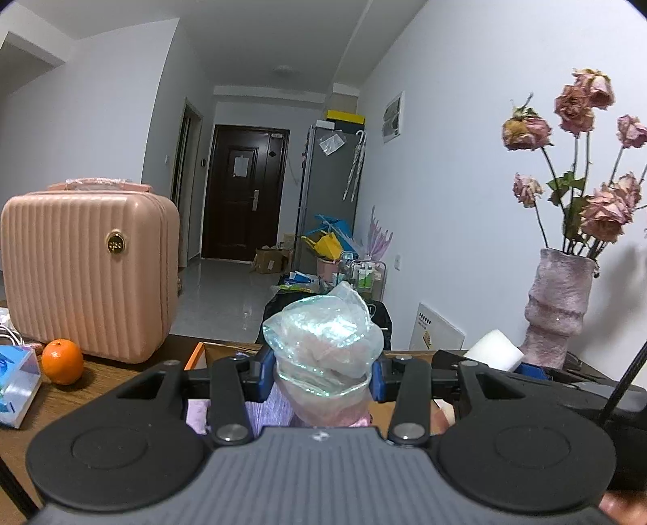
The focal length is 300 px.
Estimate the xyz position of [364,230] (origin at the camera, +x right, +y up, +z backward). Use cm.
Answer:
(37.0, 34.5, -261.0)

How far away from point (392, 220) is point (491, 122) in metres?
1.107

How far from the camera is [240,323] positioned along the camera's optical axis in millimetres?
2442

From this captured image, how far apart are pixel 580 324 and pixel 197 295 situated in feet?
10.103

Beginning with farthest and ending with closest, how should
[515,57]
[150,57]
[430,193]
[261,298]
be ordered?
1. [261,298]
2. [150,57]
3. [430,193]
4. [515,57]

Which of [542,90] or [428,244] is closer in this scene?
[542,90]

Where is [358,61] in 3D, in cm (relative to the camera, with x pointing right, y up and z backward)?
(38.0, 216.4, -257.0)

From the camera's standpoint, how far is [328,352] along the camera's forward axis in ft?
0.394

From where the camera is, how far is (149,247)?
0.330 metres

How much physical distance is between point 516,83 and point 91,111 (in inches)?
124.78

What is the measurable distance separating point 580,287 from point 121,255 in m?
0.710

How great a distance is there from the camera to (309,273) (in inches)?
120.61

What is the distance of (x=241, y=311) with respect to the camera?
2.679 m

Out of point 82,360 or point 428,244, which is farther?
point 428,244

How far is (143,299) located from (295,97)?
14.586 ft

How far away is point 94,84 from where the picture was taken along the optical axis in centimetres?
183.0

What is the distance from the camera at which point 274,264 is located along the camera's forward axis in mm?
4152

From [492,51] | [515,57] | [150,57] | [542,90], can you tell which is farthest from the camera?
[150,57]

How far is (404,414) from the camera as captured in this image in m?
0.068

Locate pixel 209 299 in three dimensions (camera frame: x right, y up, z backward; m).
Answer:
(-1.126, -0.291, -2.871)

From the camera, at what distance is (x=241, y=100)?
4010mm

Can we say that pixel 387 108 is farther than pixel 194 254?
No

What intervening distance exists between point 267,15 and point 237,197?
9.458 feet
